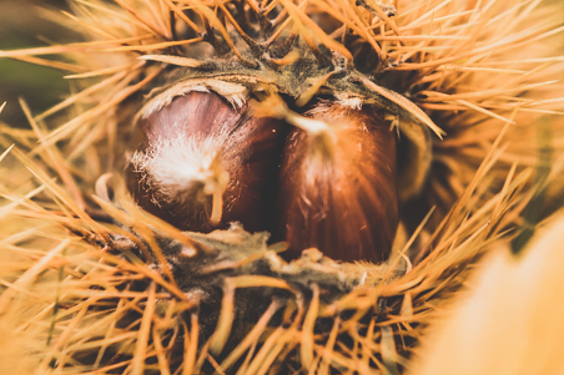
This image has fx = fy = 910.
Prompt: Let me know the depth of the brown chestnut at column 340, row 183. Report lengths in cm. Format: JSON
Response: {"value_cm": 11.6}

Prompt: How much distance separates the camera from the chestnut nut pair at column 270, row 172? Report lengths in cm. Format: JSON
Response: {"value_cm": 12.2}

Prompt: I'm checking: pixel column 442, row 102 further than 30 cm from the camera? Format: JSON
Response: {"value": false}

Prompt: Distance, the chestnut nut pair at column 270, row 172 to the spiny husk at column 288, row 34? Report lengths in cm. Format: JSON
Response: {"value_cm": 2.1}

